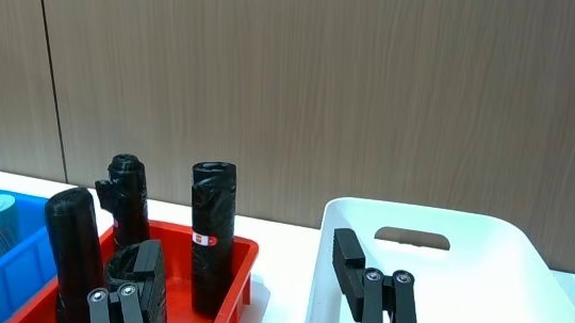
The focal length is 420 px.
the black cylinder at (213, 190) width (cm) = 4
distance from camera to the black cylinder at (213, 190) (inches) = 16
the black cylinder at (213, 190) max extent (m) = 0.16
